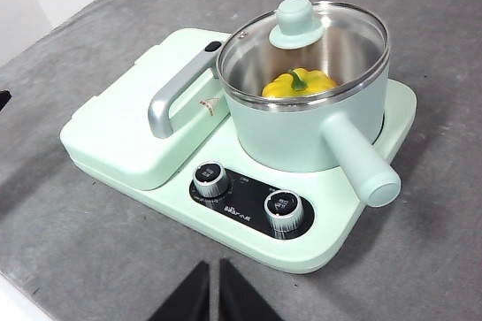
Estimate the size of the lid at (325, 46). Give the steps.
Physical span ≈ 15.5 cm
Edge pixels: (220, 76), (386, 29)
Span in the image = √((386 - 220)² + (76 - 29)²) = 173 px
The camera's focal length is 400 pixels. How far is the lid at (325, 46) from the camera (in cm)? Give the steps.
Depth = focal length × physical span / span in the image = 400 × 15.5 / 173 = 35.8 cm
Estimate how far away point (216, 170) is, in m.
0.40
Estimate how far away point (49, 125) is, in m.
0.66
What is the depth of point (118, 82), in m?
0.53
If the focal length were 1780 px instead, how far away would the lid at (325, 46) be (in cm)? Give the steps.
Depth = focal length × physical span / span in the image = 1780 × 15.5 / 173 = 159.5 cm
